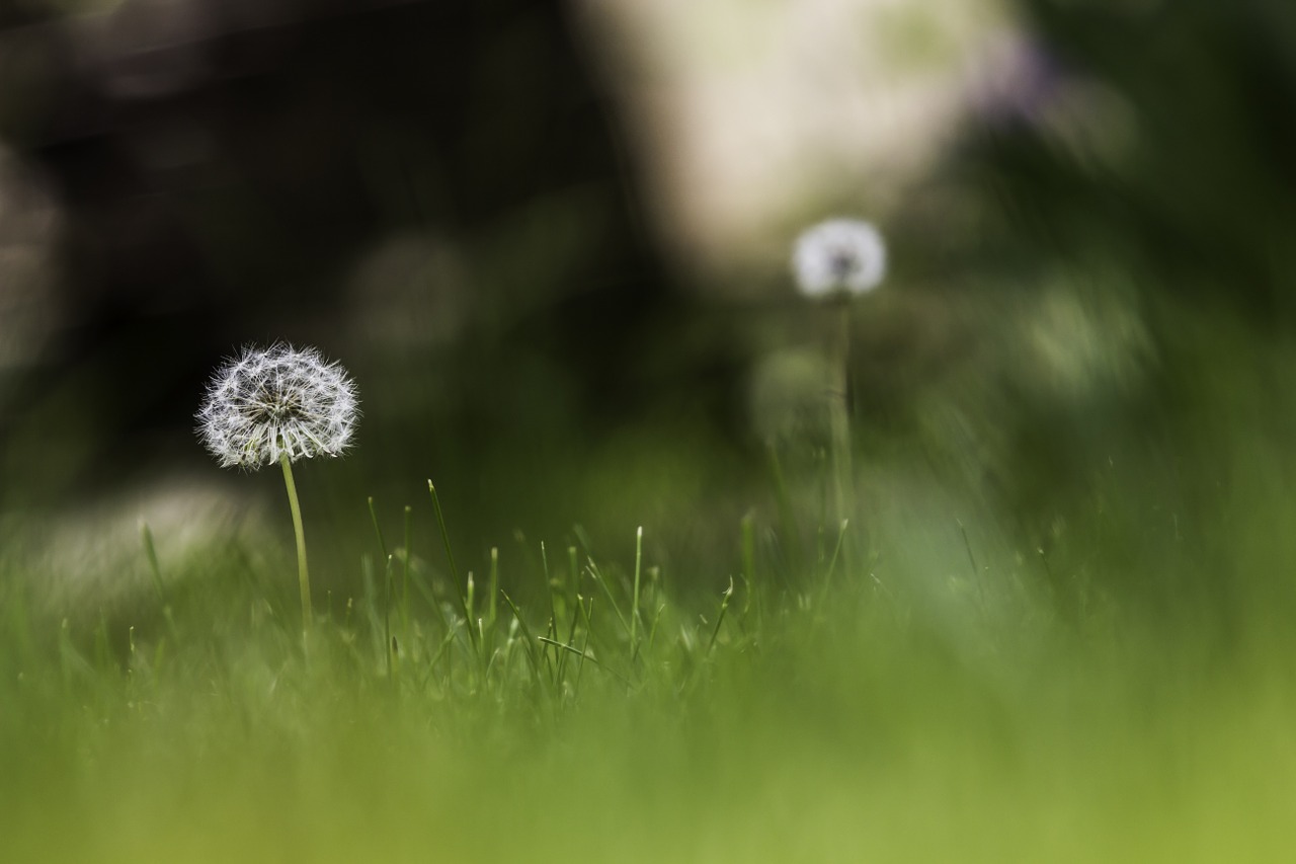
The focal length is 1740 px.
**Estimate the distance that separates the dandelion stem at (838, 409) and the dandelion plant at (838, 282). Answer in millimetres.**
72 mm

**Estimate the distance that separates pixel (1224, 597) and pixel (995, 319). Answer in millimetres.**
135 mm

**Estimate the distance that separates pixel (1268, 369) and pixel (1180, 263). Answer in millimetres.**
53 mm

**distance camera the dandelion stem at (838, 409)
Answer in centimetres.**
76.0 cm

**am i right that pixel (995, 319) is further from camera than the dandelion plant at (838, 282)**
no

